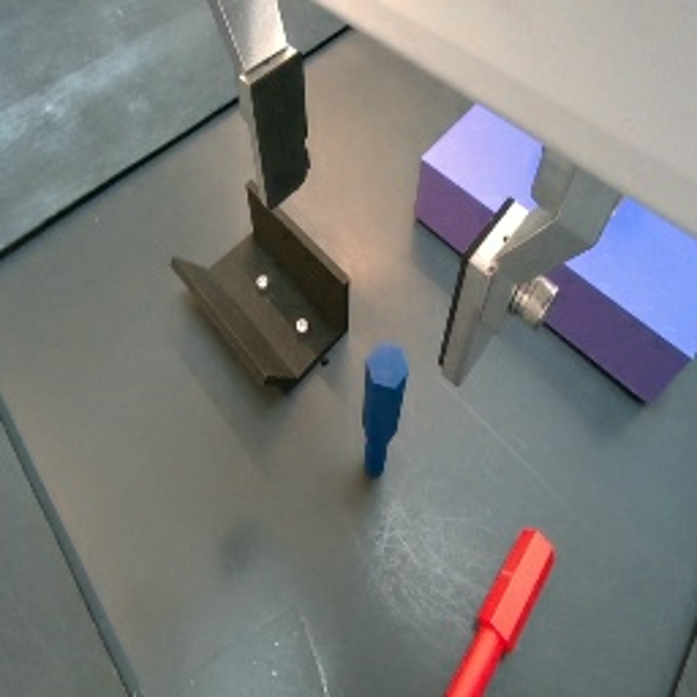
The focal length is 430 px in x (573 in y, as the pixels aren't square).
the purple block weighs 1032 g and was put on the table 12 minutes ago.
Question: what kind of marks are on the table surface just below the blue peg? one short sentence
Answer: there's a patch of fine, pale scratches.

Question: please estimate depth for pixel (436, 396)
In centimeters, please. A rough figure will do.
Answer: 33 centimeters.

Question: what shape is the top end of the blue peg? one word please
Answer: hexagon

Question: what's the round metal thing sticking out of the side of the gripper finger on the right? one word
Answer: bolt

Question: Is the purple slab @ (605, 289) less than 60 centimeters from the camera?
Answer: Yes.

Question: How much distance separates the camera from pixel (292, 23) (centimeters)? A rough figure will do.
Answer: 53 centimeters.

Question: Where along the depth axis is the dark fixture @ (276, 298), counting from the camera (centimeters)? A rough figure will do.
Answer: 36 centimeters.

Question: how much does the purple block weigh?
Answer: 1032 g

